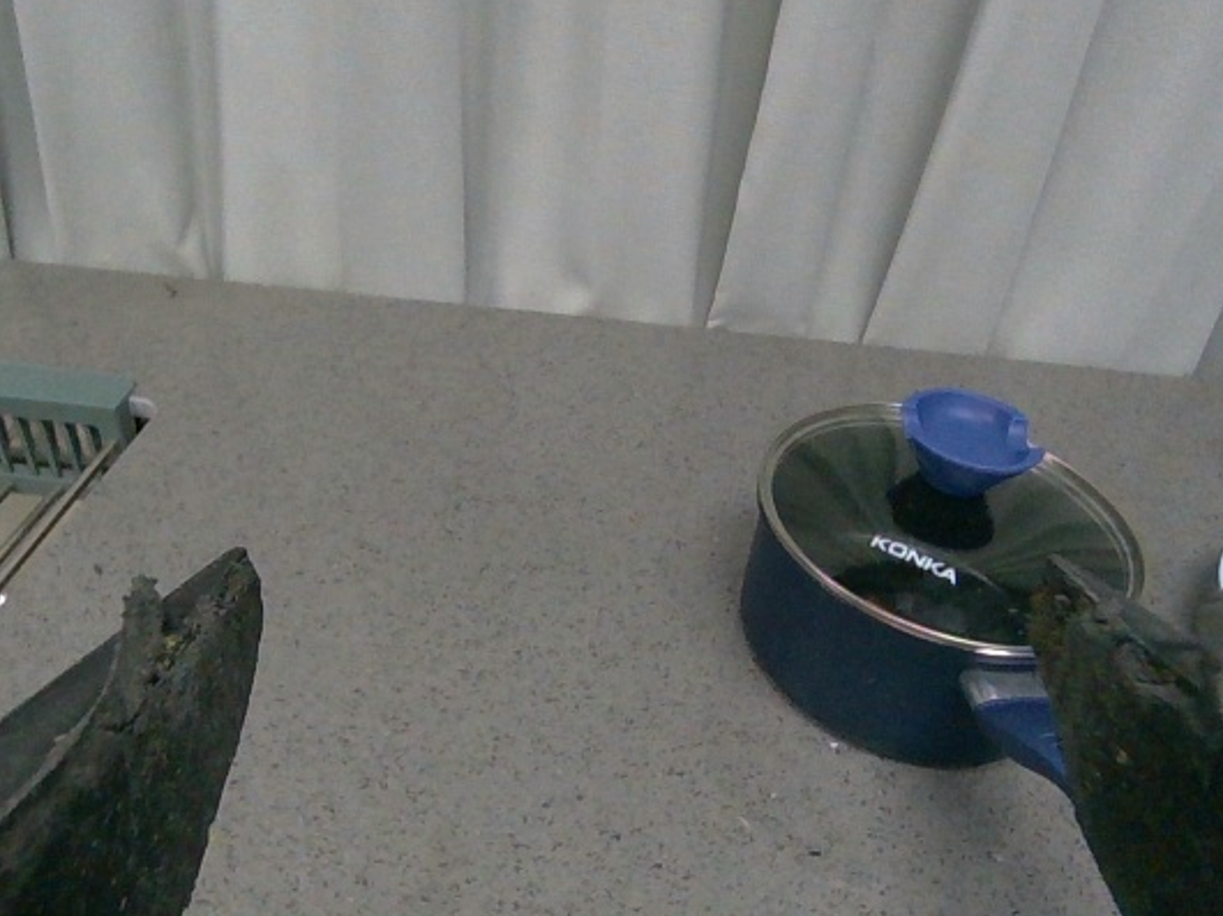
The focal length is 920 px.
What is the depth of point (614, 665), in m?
0.44
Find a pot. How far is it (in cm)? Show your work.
Location: (914, 517)
Opposite edges: (913, 763), (973, 394)
Size in pixels = √((973 − 913)² + (763 − 394)²) = 374 px
Actual size ≈ 16.6 cm
Distance = focal length × actual size / size in pixels = 920 × 16.6 / 374 = 40.8 cm
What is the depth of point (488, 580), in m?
0.49
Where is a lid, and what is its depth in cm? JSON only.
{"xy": [940, 564], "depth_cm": 38.4}
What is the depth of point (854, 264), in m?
0.71
